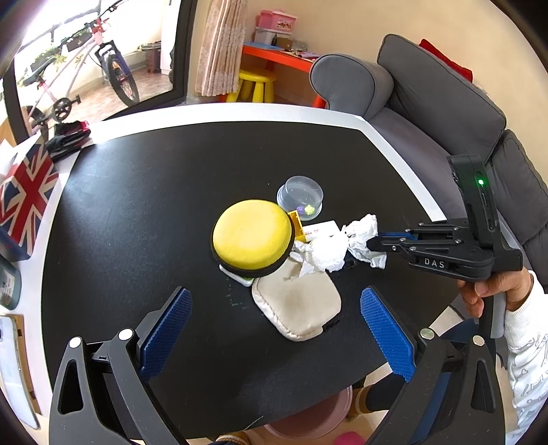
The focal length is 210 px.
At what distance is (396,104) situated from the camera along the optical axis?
31.77 inches

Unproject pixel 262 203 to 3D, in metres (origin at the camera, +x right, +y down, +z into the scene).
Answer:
(-0.013, -0.028, 0.199)

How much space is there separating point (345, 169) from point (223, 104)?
29.8 cm

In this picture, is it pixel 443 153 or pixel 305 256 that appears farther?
pixel 443 153

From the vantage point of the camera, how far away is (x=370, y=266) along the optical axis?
244mm

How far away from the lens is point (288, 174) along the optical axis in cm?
30.1

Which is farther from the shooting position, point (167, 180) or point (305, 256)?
point (167, 180)

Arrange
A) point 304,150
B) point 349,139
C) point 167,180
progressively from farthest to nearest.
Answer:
1. point 349,139
2. point 304,150
3. point 167,180

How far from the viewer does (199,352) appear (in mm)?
154

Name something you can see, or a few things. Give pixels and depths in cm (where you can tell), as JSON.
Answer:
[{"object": "clear plastic lid", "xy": [301, 200]}, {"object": "yellow round case", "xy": [251, 236], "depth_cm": 18.0}, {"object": "Union Jack box", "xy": [23, 198]}, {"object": "pink bin", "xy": [309, 421]}, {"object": "black table", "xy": [137, 204], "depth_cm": 21.7}, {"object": "grey sofa", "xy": [446, 113]}]

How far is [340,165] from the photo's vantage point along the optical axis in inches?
13.69

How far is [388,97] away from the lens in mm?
742

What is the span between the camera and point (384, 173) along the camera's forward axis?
0.377 metres

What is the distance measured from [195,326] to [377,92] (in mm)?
728

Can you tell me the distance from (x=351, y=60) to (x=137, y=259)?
704 millimetres

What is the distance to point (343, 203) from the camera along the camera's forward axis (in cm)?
29.5

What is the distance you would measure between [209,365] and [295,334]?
0.081 metres

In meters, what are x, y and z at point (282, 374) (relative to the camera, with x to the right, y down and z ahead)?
(0.005, 0.128, 0.159)
